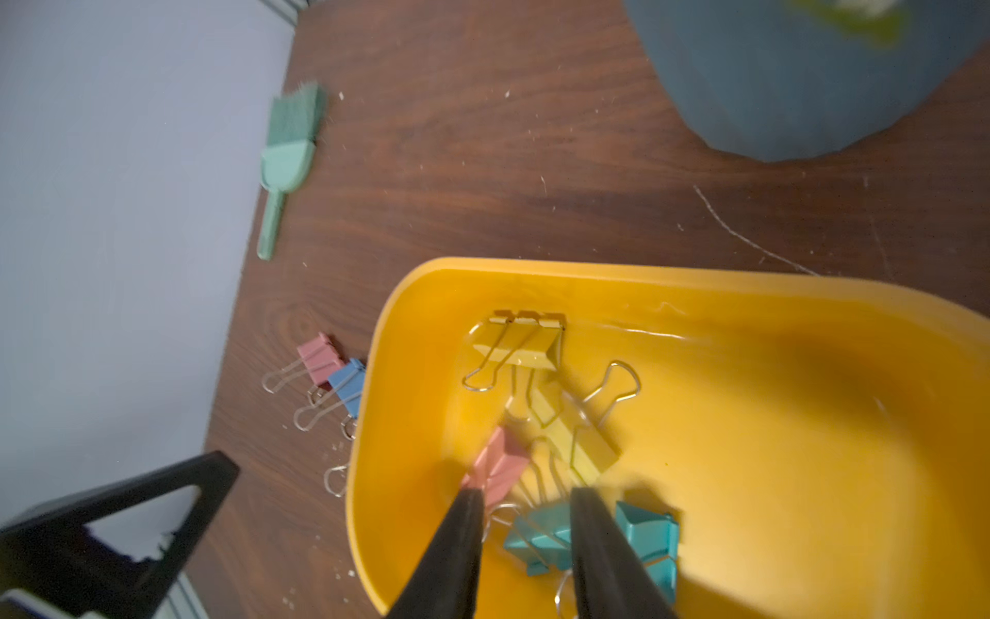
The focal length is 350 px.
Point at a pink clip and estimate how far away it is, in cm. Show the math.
Position in the image: (500, 465)
Edges: (479, 456), (516, 482)
Apparent size = sqrt((516 - 479)^2 + (482 - 456)^2) = 45 px
Real size: about 2.6 cm
Depth = focal length * real size / apparent size = 350 * 2.6 / 45 = 20.2 cm
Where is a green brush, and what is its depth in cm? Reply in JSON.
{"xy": [297, 110], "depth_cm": 42.7}
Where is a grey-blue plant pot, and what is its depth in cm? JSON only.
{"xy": [781, 88], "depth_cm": 10.3}
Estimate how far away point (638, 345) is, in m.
0.181
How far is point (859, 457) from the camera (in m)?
0.133
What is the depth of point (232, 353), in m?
0.445
